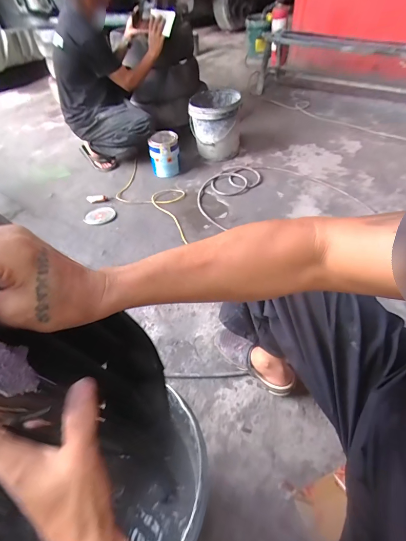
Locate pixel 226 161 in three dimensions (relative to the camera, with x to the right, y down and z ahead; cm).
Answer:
(13.6, -63.8, 172.8)

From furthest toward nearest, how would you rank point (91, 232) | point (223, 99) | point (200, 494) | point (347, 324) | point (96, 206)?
point (223, 99) > point (96, 206) > point (91, 232) > point (347, 324) > point (200, 494)

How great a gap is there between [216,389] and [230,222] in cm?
83.1

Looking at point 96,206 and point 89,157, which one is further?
point 89,157

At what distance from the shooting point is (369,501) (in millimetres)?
353

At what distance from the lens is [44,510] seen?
0.240 metres

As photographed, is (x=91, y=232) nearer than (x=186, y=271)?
No

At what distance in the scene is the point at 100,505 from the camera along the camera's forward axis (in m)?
0.245

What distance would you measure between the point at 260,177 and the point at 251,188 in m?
0.103

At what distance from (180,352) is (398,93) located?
221.0 centimetres

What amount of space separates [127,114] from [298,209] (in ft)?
3.387

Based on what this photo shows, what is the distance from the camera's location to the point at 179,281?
0.928 ft

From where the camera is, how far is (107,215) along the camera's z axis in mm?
1456

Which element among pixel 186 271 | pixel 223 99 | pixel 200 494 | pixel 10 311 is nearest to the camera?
pixel 10 311

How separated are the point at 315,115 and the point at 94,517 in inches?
91.80

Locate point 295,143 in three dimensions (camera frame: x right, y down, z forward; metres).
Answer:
(0.563, -0.774, 1.802)

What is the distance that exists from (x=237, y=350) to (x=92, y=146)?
146.6 centimetres

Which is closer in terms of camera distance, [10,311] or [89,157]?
[10,311]

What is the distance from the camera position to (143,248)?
131.1 centimetres

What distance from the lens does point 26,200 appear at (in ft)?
5.354

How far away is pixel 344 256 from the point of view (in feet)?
0.961

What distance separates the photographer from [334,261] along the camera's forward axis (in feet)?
0.987

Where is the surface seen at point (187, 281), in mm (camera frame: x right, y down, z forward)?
(-15, 10, 287)
